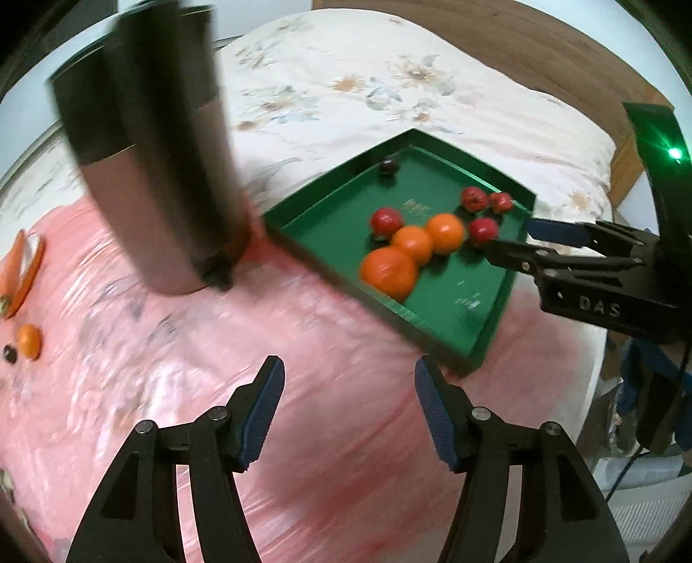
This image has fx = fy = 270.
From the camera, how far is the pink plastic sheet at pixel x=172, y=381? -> 16.5 cm
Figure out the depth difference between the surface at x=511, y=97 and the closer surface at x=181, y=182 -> 34.0 cm
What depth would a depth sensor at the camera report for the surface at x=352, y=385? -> 17.7 cm
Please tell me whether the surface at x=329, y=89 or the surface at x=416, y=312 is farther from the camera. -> the surface at x=329, y=89
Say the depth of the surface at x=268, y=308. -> 20.9 cm
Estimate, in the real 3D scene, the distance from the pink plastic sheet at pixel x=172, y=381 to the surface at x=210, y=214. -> 13.5 cm
